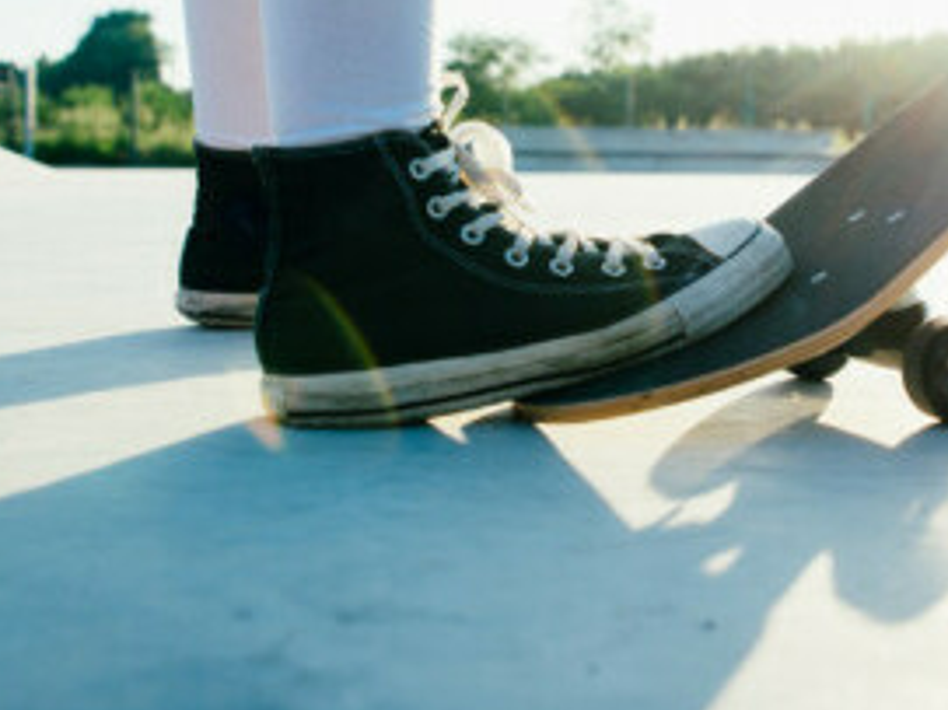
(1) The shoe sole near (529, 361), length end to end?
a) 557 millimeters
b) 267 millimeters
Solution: b) 267 millimeters
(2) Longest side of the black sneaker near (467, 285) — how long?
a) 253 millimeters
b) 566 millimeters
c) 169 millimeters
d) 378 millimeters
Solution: a) 253 millimeters
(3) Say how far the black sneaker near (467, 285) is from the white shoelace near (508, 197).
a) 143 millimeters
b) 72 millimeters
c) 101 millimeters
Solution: c) 101 millimeters
